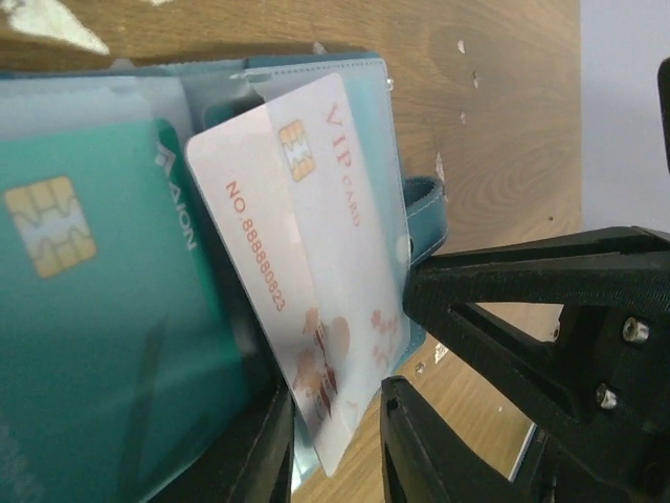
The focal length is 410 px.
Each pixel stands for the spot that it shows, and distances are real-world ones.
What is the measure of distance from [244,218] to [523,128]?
258 mm

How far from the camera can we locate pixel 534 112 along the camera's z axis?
29.3 cm

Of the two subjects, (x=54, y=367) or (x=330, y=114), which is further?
(x=330, y=114)

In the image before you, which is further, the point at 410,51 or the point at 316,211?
the point at 410,51

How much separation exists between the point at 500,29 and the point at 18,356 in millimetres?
265

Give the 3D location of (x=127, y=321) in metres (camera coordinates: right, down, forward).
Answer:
(-0.031, 0.010, 0.061)

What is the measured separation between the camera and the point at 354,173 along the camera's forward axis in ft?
0.35

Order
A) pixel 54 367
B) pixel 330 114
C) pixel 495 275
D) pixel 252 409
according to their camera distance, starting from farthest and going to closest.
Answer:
pixel 495 275 > pixel 330 114 > pixel 252 409 > pixel 54 367

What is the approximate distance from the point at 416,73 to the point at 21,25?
12.8cm

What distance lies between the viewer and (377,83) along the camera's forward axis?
0.386 feet

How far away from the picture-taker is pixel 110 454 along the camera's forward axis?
6.0 centimetres

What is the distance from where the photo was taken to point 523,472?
29.7cm

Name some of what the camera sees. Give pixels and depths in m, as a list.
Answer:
- card (314,272): 0.093 m

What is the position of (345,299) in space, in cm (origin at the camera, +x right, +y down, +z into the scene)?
(0.3, 1.1, 10.5)

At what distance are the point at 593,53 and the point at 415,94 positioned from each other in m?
0.44

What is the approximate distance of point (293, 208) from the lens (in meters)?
0.09

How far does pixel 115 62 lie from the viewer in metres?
0.07

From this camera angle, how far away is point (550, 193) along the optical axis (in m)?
0.34
